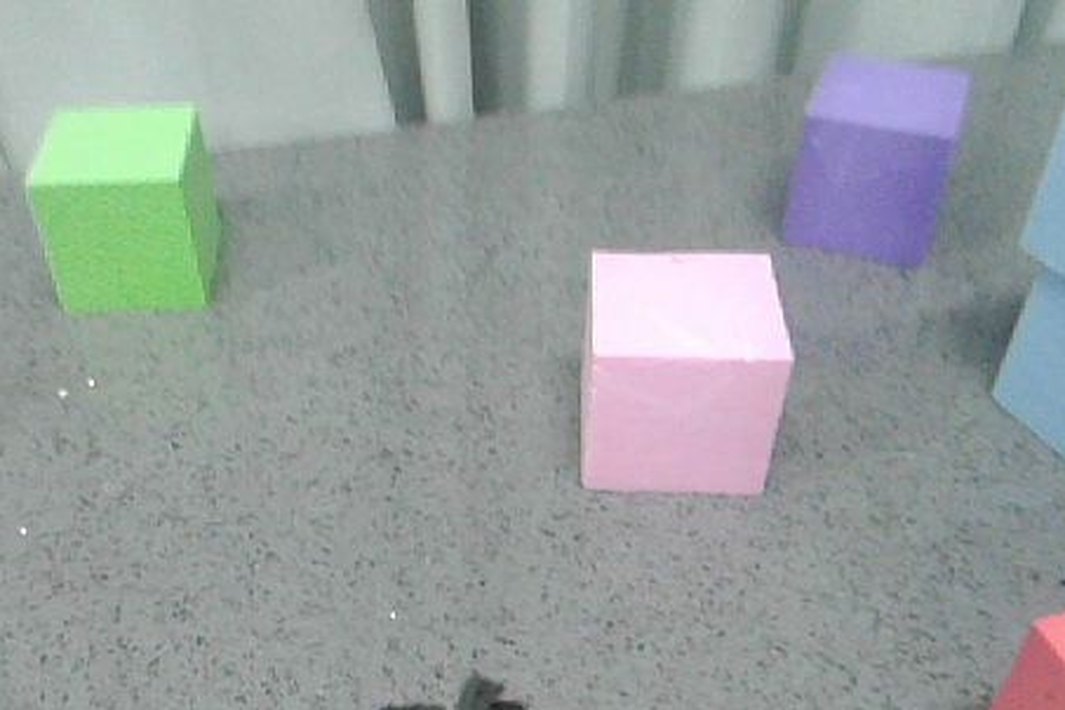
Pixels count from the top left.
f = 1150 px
Jaw opening for the lilac cube near (882, 116)?
Answer: 58 mm
Quick question, how long is the lilac cube near (882, 116)?
Answer: 82 mm
Range to the lilac cube near (882, 116)?
Answer: 468 mm
